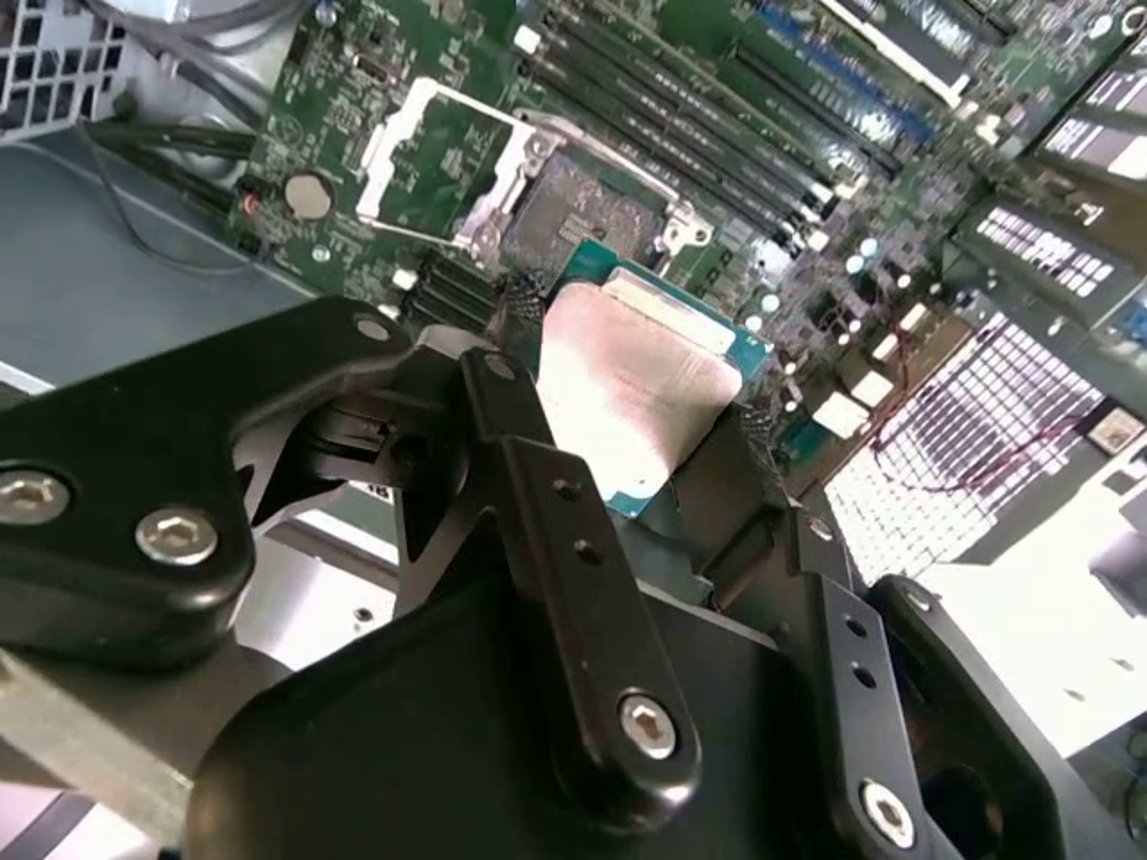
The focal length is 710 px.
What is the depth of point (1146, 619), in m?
0.409
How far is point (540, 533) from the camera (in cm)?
7.8
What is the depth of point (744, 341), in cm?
14.2
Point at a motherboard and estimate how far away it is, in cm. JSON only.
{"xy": [782, 156], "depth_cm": 30.5}
